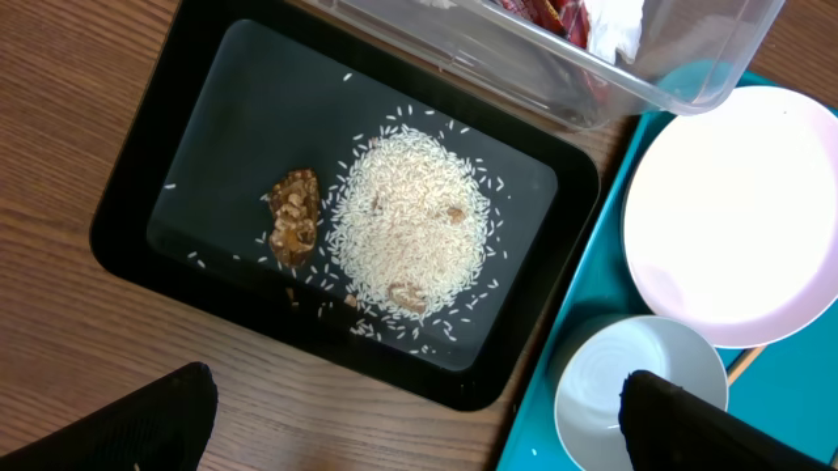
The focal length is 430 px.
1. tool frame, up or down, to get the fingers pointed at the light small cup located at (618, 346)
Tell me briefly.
Go down.
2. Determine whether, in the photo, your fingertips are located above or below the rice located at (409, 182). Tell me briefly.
The fingertips appear below the rice located at (409, 182) in the photo.
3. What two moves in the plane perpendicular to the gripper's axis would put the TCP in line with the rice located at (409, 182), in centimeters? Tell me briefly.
The gripper should go 0.7 cm left and 2.3 cm down.
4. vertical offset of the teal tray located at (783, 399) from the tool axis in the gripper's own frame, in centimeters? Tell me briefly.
Go 19.8 cm down.
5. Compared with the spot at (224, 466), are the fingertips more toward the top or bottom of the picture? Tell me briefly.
The fingertips are closer to the top edge than the spot at (224, 466).
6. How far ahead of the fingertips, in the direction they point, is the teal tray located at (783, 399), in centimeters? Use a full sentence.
The fingertips would come level with the teal tray located at (783, 399) after a forward move of 17.9 cm.
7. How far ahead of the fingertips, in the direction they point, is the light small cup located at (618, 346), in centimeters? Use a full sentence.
The fingertips would come level with the light small cup located at (618, 346) after a forward move of 17.7 cm.
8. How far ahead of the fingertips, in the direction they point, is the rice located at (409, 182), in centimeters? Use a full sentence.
The fingertips would come level with the rice located at (409, 182) after a forward move of 20.6 cm.
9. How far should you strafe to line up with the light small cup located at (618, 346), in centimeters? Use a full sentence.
With respect to the gripper tips, the lateral displacement of the light small cup located at (618, 346) is 14.8 cm right.
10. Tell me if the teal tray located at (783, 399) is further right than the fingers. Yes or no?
Yes.
